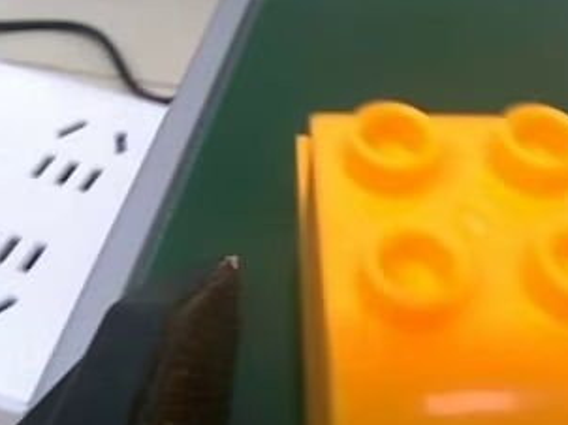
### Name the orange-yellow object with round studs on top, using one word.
Block

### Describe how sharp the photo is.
Soft and blurry

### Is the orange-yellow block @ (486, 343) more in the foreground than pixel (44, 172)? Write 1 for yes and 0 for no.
1

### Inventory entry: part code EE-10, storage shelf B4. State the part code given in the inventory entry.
The part code is EE-10.

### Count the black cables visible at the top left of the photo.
One cable

